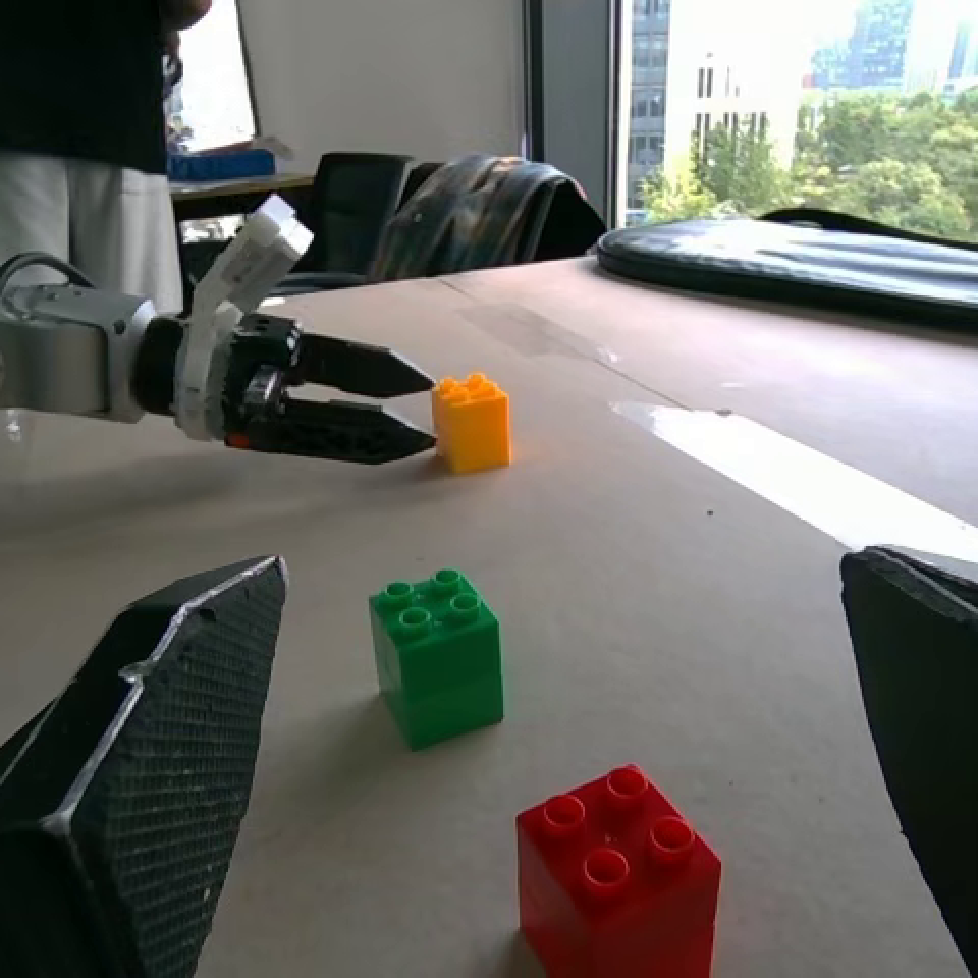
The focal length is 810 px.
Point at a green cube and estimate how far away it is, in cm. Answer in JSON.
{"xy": [435, 626], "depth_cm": 23.1}
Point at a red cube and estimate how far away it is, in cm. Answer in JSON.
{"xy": [620, 877], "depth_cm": 14.7}
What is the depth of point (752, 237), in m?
0.795
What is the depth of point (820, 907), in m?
0.178
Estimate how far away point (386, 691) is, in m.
0.249
